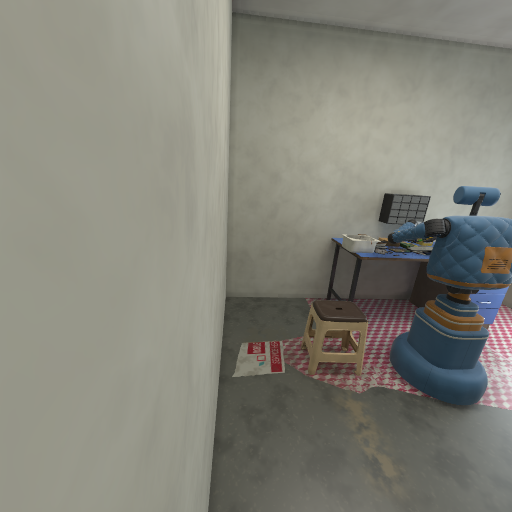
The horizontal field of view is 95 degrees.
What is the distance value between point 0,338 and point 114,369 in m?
0.085

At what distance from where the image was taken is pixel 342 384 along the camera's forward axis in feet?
5.394

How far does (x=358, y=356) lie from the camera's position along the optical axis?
5.520 feet

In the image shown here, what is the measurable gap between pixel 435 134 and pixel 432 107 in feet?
0.821

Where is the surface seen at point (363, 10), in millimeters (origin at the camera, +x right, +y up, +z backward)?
(827, 1888, -1811)

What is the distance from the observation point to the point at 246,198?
2.402 meters

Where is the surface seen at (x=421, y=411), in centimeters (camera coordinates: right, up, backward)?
(104.2, -97.9, -148.3)

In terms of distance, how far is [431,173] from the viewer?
2.476 meters

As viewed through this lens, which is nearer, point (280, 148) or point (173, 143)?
point (173, 143)

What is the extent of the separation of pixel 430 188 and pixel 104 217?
3.173 meters

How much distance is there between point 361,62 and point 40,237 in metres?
2.846

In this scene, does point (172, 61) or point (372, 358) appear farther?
point (372, 358)

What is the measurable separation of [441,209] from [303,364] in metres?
2.311

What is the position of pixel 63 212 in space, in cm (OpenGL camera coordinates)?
(-7.9, 1.8, -9.7)

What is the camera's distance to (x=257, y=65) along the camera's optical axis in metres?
2.050

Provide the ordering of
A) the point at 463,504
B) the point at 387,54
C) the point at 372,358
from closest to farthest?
the point at 463,504 < the point at 372,358 < the point at 387,54

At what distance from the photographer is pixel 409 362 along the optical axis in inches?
65.52

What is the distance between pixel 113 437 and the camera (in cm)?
14.6

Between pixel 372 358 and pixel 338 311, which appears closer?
pixel 338 311

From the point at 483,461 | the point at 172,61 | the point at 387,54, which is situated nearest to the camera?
the point at 172,61

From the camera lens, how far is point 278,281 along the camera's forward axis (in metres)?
2.731

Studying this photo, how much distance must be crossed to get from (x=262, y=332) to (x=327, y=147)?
1.882 m

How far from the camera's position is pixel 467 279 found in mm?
1390
